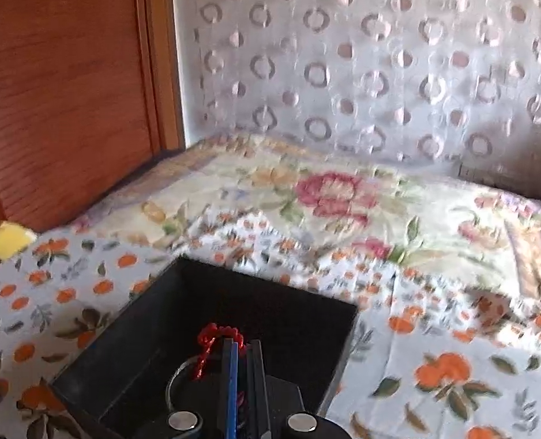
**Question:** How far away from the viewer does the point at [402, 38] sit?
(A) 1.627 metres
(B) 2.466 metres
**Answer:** A

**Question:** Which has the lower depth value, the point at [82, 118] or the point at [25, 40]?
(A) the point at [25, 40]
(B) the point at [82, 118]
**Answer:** A

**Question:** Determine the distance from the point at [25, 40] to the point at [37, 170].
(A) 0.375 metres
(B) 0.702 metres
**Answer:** A

